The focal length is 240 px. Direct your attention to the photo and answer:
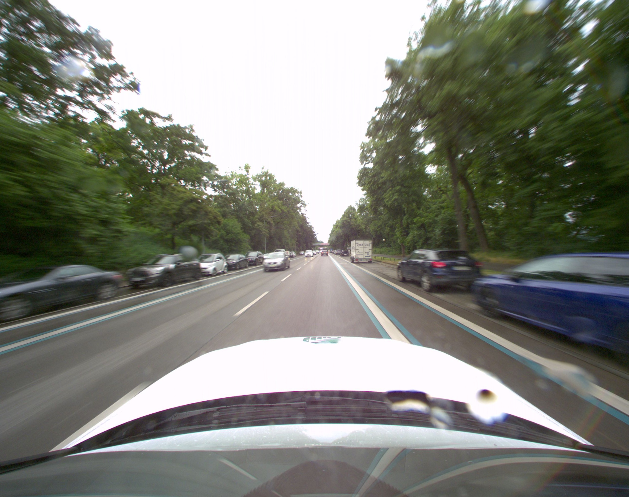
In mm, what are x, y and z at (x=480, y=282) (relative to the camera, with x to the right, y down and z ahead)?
(3717, 794, 5402)

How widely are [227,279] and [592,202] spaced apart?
1862cm

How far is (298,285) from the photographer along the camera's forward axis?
9.89 meters

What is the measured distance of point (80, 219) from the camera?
10.4 meters

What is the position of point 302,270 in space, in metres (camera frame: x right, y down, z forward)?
(-1.24, 1.67, 17.32)

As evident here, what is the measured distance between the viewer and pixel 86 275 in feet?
25.1

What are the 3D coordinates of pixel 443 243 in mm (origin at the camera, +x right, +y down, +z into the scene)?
(13508, -376, 25555)

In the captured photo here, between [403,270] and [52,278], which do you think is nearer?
[52,278]

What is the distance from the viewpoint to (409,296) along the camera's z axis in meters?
7.37

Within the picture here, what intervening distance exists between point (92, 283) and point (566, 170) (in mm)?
20463

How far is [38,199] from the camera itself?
1051 centimetres

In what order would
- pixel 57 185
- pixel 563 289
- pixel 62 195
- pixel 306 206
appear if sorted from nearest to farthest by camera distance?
pixel 563 289
pixel 57 185
pixel 62 195
pixel 306 206

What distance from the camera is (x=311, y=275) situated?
13.7 metres

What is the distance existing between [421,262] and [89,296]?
11.5 meters

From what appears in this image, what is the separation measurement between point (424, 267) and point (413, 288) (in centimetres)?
112

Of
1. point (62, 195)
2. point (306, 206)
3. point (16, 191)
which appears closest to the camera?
point (16, 191)

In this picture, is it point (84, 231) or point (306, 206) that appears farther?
point (306, 206)

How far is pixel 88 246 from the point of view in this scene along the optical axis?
11142 mm

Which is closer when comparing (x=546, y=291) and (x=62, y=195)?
(x=546, y=291)

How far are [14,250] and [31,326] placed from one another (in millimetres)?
9735

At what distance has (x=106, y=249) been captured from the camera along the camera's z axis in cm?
1379

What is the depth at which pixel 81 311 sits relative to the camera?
6395mm

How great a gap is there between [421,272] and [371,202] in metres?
14.6
